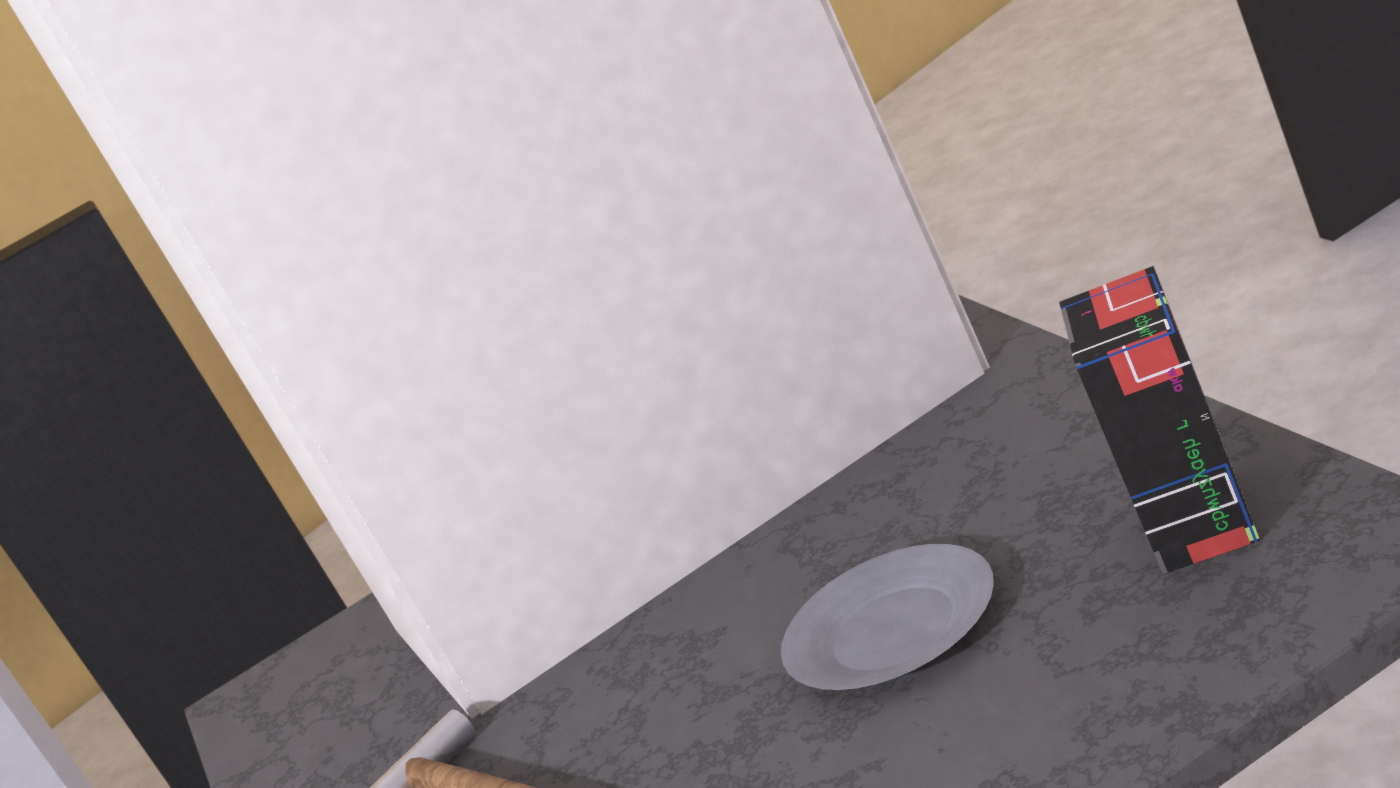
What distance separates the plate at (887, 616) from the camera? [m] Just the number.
1.40

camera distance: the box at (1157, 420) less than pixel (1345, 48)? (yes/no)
yes

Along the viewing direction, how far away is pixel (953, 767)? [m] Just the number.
1.23

